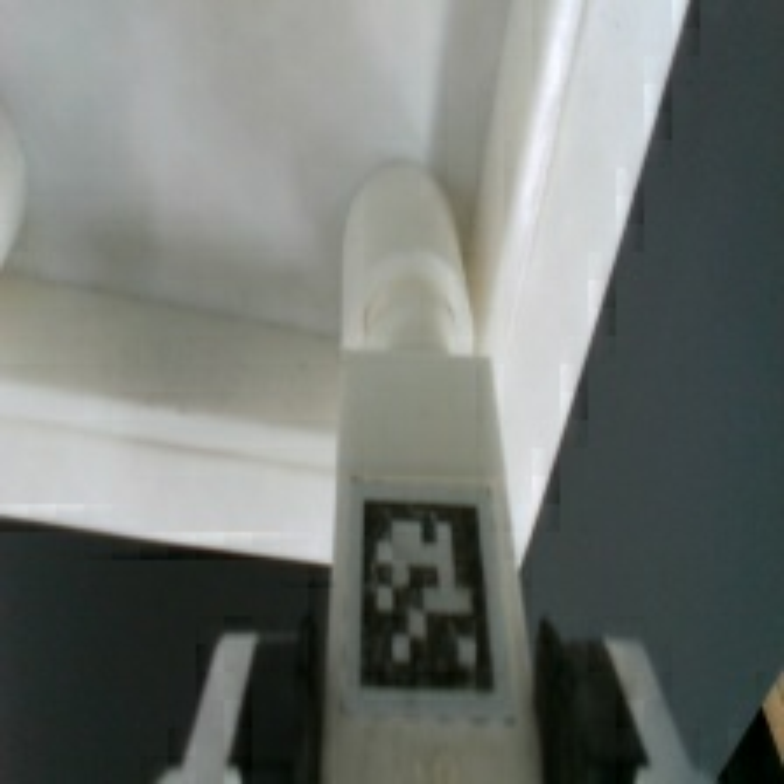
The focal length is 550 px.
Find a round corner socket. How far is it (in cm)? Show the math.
Location: (404, 278)
Edge pixels: (344, 259), (460, 259)
Apparent size = 460 - 344 = 116 px
Actual size ~ 3.0 cm
Depth = focal length * actual size / apparent size = 550 * 3.0 / 116 = 14.2 cm
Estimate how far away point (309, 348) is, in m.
0.16
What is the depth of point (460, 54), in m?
0.14
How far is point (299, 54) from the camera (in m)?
0.14
